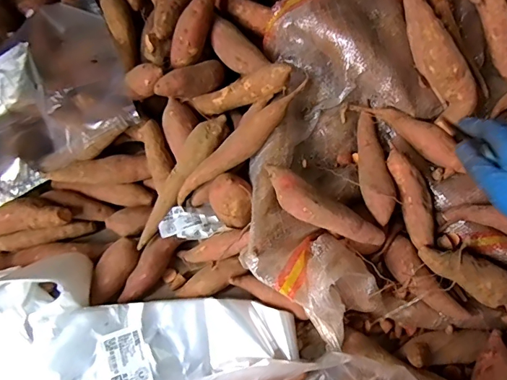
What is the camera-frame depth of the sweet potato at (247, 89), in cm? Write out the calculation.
Opposite edges: (198, 111), (292, 70)
Physical size across the line of sight ≈ 11.2 cm
Apparent size = √((292 - 198)² + (111 - 70)²) = 103 px
Focal length ≈ 420 px
Distance = focal length × physical size / apparent size = 420 × 11.2 / 103 = 45.7 cm
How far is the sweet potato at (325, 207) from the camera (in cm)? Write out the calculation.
Opposite edges: (265, 170), (381, 245)
Physical size across the line of sight ≈ 13.5 cm
Apparent size = √((381 - 265)² + (245 - 170)²) = 138 px
Distance = focal length × physical size / apparent size = 420 × 13.5 / 138 = 41.1 cm
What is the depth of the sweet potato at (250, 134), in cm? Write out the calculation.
Opposite edges: (178, 203), (307, 79)
Physical size across the line of sight ≈ 18.8 cm
Apparent size = √((307 - 178)² + (203 - 79)²) = 179 px
Distance = focal length × physical size / apparent size = 420 × 18.8 / 179 = 44.1 cm
